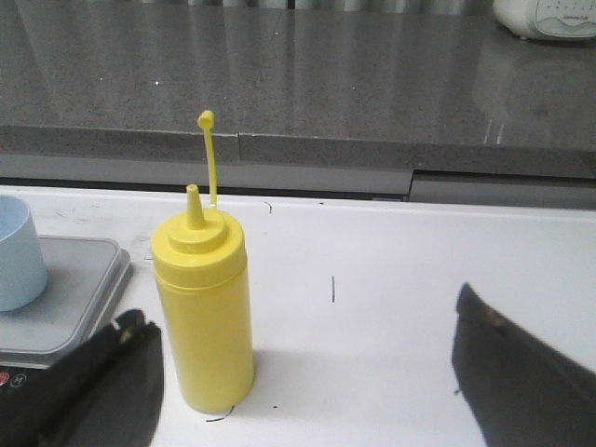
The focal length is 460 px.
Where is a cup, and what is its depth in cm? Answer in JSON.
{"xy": [23, 272], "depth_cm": 39.2}
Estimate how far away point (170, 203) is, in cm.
60.2
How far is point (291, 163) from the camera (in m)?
0.58
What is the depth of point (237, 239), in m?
0.30
